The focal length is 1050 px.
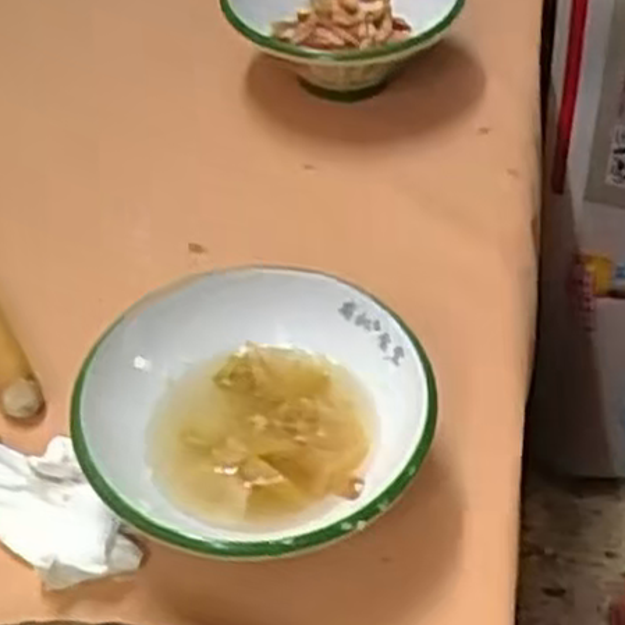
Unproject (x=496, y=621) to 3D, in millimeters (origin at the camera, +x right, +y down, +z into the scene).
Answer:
(99, 167, 566)

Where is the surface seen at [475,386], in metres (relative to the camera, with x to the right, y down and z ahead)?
(0.101, 0.046, 0.656)

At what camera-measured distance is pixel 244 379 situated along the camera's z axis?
61.1cm

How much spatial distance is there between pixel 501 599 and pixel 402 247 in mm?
337

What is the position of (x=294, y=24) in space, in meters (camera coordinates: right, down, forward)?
(-0.015, -0.237, 0.873)

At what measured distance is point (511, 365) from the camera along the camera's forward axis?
0.67 m

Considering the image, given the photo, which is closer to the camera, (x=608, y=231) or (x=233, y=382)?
(x=233, y=382)

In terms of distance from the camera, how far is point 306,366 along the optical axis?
2.015 feet

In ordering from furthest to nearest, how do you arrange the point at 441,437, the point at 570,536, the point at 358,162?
the point at 570,536 > the point at 358,162 > the point at 441,437

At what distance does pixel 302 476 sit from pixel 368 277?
343 millimetres

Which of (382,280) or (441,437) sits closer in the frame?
(441,437)

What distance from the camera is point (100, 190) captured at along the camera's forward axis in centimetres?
127.9

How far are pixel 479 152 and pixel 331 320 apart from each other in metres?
0.26

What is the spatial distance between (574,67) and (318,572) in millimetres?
672

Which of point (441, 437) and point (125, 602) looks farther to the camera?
point (441, 437)

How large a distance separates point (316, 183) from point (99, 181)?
0.53 m

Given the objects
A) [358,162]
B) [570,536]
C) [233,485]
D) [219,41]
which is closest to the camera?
[233,485]

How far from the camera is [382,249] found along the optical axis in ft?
2.79

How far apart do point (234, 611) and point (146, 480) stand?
0.08m

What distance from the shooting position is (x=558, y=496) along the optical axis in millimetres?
1370

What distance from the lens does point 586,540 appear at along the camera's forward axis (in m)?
1.35

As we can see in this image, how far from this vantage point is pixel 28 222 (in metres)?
1.32

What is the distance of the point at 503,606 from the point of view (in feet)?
1.88
